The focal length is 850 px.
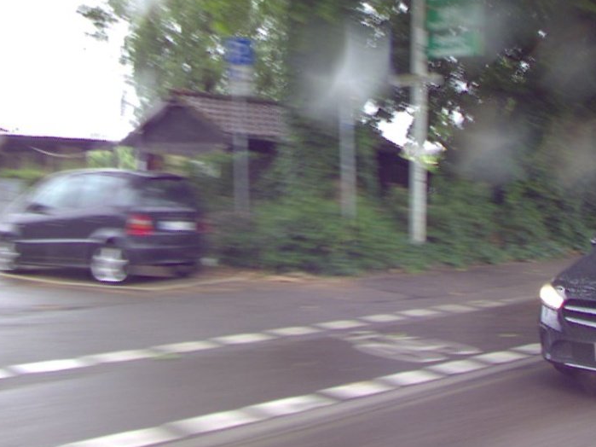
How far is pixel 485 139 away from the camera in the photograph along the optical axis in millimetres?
18071

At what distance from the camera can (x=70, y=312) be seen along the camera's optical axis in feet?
26.4

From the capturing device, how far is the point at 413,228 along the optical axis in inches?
575

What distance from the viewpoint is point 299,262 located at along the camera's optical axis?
12.6 meters

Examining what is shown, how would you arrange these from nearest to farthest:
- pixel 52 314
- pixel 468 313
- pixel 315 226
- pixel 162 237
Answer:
pixel 52 314, pixel 468 313, pixel 162 237, pixel 315 226

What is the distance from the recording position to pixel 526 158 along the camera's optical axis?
56.4ft

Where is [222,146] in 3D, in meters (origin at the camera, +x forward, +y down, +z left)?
(16.34, -1.44, 1.49)

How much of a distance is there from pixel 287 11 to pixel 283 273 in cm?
425

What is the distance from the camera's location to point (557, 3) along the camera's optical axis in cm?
1985

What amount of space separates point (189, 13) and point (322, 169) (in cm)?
1441

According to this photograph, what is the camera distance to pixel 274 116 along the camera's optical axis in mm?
17525

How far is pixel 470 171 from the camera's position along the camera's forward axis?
1551 cm

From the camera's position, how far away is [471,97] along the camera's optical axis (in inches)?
776

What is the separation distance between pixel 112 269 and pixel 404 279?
3996 millimetres

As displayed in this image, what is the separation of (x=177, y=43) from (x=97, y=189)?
54.8 feet

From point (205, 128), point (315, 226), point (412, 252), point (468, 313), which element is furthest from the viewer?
point (205, 128)

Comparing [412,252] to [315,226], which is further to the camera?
[412,252]

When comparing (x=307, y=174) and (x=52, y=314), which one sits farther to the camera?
(x=307, y=174)

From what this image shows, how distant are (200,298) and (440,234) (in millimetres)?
6261

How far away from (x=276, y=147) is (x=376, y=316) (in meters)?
7.83

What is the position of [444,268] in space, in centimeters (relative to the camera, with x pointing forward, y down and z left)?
(1314, 65, -217)

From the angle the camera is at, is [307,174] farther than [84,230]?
Yes

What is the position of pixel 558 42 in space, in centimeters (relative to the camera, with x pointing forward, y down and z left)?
(1865, -372, -549)
